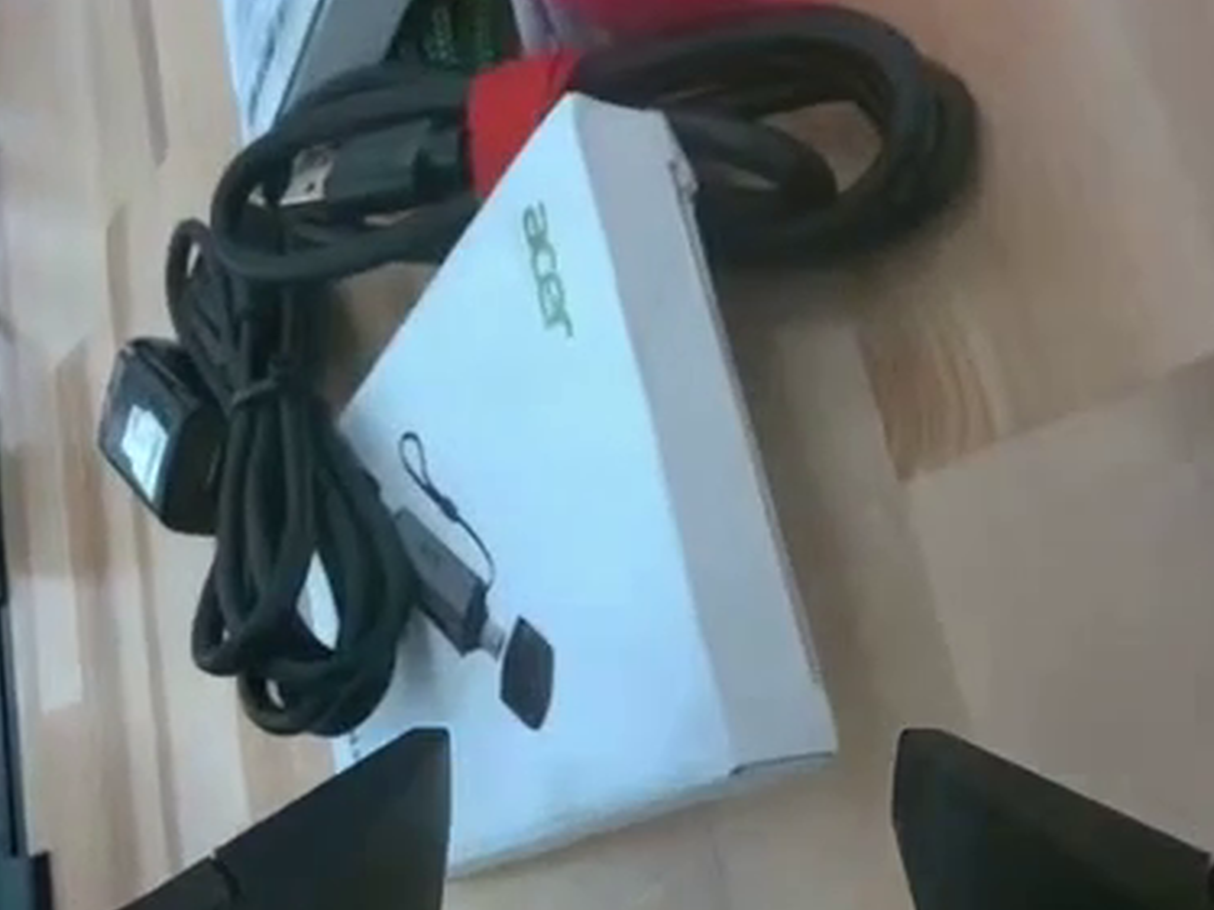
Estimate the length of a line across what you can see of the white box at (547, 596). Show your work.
Physical size ≈ 8.0 cm
Endpoints: (457, 247), (607, 827)
Size in the image = √((607 − 457)² + (827 − 247)²) = 599 px
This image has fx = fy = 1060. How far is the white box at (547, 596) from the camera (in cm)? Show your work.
Depth = focal length × physical size / size in the image = 1060 × 8.0 / 599 = 14.2 cm
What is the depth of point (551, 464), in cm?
13.1
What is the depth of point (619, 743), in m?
0.121
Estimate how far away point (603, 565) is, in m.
0.123
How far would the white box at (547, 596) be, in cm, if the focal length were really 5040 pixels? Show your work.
Depth = focal length × physical size / size in the image = 5040 × 8.0 / 599 = 67.3 cm
